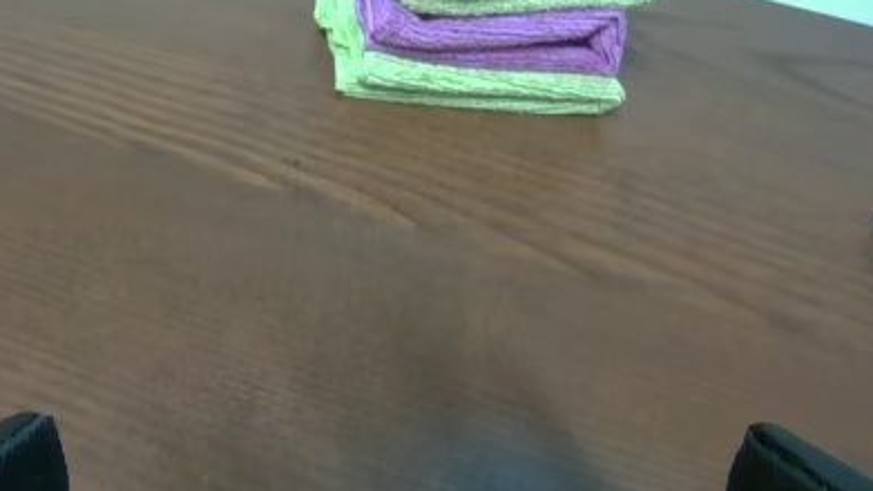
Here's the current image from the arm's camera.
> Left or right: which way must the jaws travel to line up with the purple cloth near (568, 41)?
Right
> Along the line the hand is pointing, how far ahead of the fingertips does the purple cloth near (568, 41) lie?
30.4 cm
